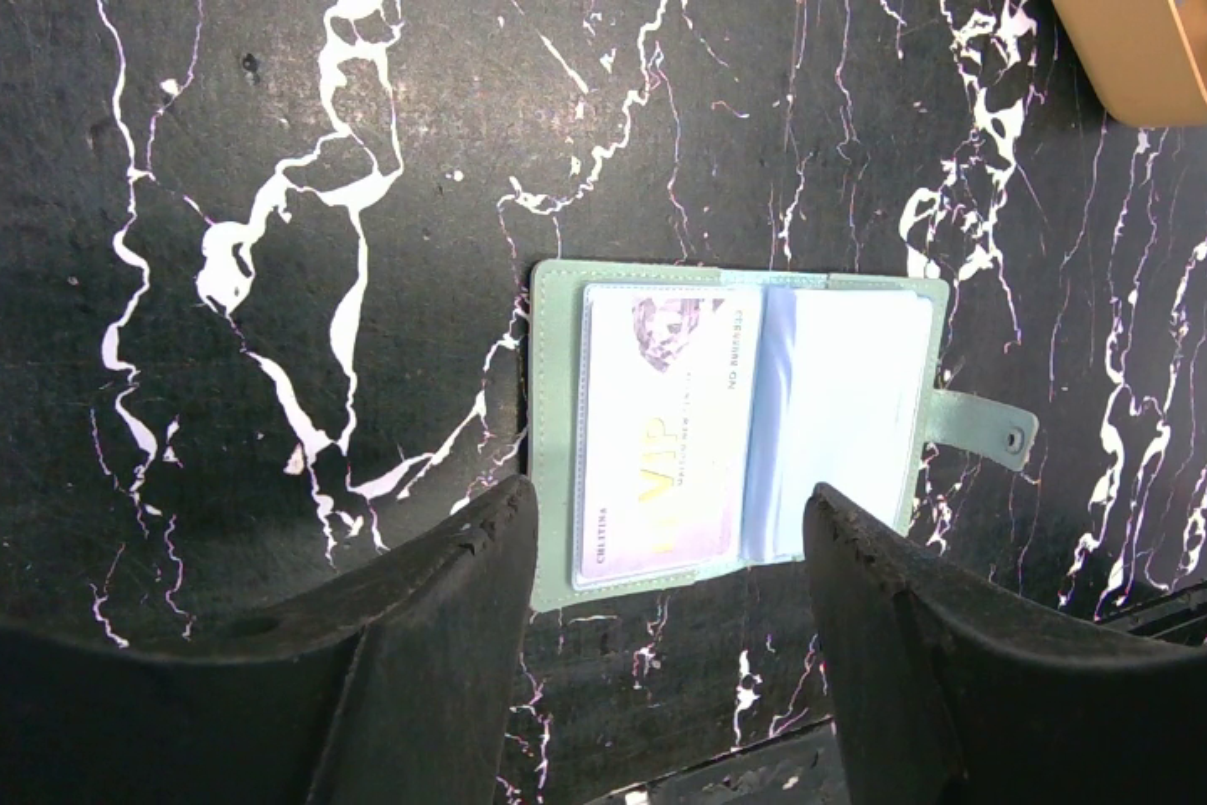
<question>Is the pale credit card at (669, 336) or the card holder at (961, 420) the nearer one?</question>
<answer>The pale credit card.</answer>
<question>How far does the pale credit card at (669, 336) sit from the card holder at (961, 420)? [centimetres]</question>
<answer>13.7 centimetres.</answer>
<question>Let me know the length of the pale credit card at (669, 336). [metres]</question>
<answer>0.090 metres.</answer>
